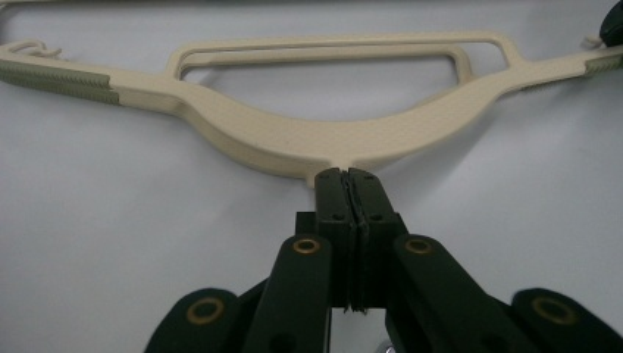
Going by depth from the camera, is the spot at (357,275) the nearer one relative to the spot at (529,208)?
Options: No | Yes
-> Yes
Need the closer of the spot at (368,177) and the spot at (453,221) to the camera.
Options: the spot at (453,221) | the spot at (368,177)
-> the spot at (368,177)
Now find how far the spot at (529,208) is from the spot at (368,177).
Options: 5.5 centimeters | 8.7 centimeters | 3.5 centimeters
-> 8.7 centimeters
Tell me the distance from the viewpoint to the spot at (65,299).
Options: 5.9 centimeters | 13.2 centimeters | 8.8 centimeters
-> 13.2 centimeters
